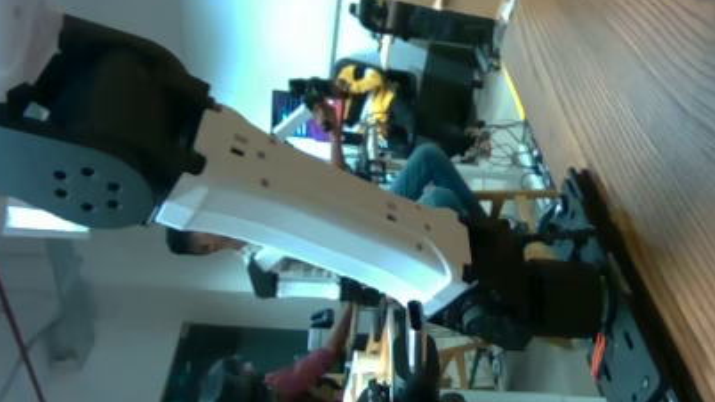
### Need to know the nearer one: point 376,16 or point 226,328.
Point 376,16.

### So which is further, point 159,344 or point 699,258?
Point 159,344.

### How far off is point 699,258 from point 397,73?
Approx. 3.24 m.

### Does point 169,356 appear deeper in the image than point 594,273? (Y/N)
Y.

### Please tell me the depth of point 397,73 as seen from the camera.
Approx. 3.51 m.

